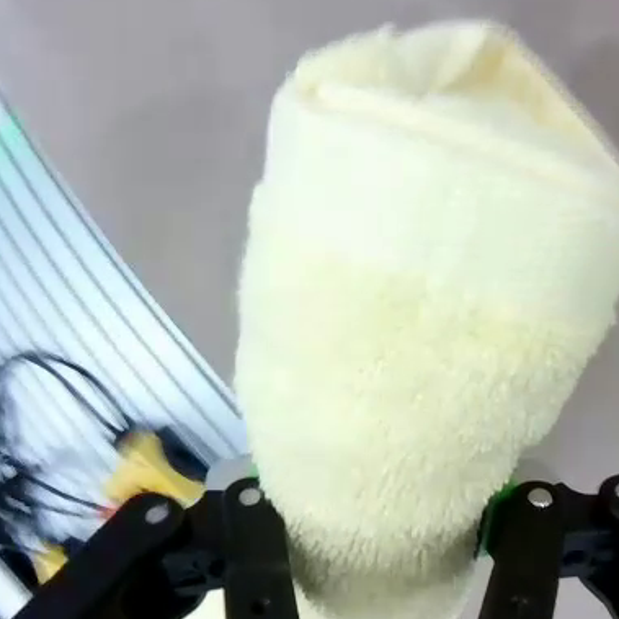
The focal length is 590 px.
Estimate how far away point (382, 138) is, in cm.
8.5
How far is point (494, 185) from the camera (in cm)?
8.4
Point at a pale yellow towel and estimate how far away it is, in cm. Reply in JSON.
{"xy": [451, 234], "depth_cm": 8.6}
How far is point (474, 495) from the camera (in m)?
0.102
